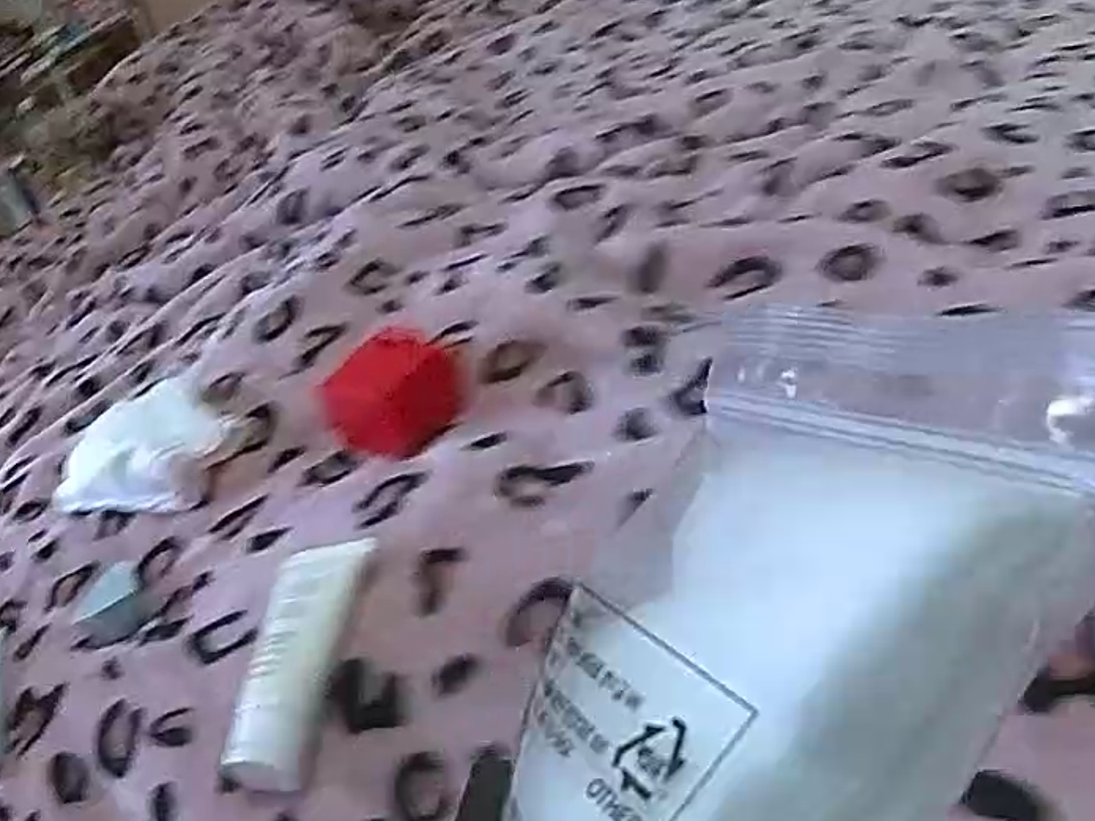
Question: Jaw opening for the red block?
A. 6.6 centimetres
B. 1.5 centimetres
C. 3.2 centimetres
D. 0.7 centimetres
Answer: A

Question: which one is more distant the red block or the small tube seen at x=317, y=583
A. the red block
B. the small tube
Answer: A

